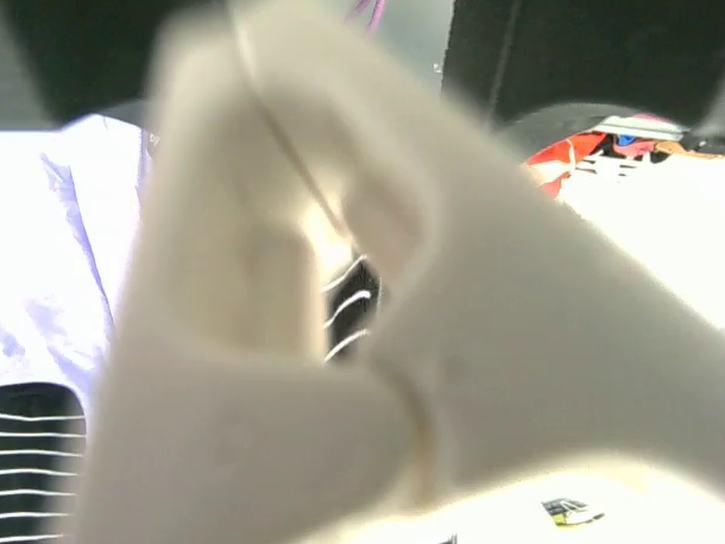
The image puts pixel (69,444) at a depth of 34 cm.
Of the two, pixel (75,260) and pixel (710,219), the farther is pixel (710,219).
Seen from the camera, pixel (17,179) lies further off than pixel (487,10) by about 33 cm.
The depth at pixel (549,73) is 6 cm.
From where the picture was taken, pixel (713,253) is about 182 cm away.
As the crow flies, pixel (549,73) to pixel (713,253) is 222 cm.
